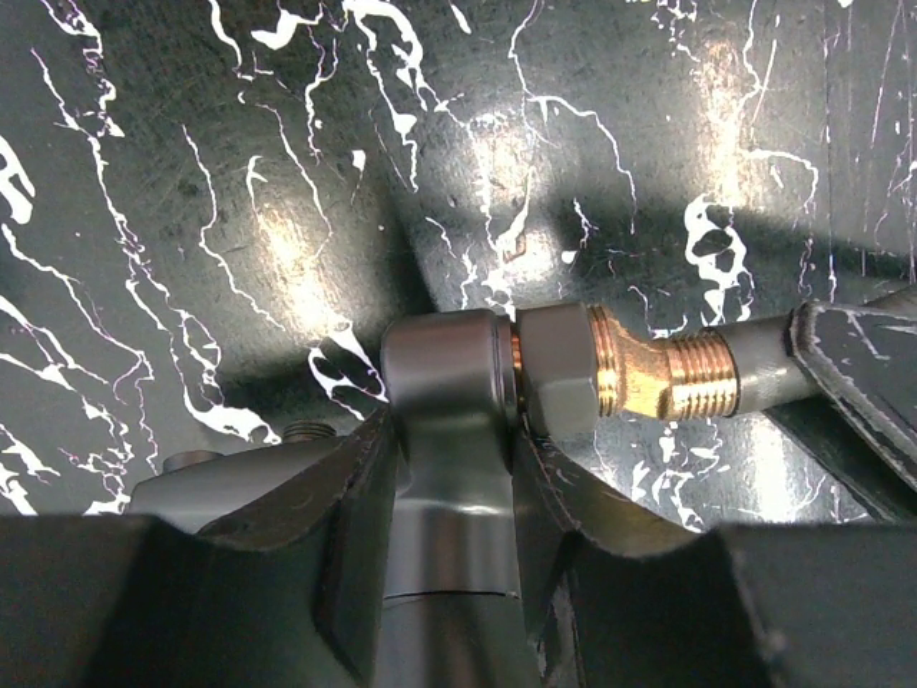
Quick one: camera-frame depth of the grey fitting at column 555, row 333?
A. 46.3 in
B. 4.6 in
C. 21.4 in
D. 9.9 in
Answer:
B. 4.6 in
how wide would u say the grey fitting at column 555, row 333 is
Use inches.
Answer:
0.6 in.
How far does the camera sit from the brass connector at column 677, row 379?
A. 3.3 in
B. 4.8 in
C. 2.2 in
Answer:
B. 4.8 in
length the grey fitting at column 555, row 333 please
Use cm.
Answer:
2.8 cm.
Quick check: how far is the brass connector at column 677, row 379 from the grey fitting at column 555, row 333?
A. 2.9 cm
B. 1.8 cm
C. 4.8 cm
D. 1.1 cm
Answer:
A. 2.9 cm
